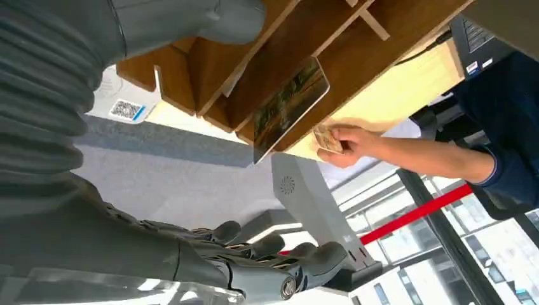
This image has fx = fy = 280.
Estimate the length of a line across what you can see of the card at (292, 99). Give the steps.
True size ≈ 5.4 cm
Edges: (253, 140), (322, 69)
Size in pixels = √((322 − 253)² + (140 − 69)²) = 99 px
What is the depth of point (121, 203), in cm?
201.6
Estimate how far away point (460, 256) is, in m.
2.588
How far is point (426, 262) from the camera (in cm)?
311.2
